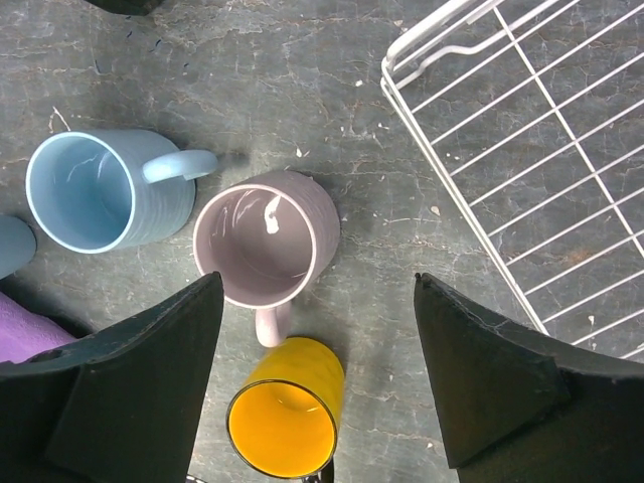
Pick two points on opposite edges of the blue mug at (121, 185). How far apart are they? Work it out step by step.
Actual span ≈ 9.2 cm
Edges: (121, 130), (121, 248)
Span in the image = 248 - 130 = 118 px
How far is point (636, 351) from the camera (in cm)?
32.9
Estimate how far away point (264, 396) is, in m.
0.350
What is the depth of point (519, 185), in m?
0.318
